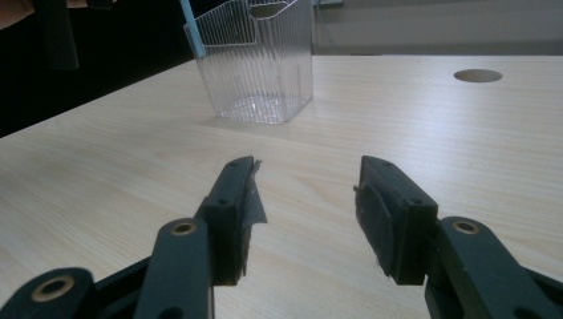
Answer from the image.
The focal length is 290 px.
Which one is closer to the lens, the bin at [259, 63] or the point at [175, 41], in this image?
the bin at [259, 63]

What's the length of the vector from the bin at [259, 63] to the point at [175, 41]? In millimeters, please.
578 mm

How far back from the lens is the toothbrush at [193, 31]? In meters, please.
0.296 m

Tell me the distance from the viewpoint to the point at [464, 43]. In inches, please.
54.0 in

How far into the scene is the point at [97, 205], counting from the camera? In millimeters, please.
237 mm

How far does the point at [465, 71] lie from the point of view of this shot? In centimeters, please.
35.8 cm

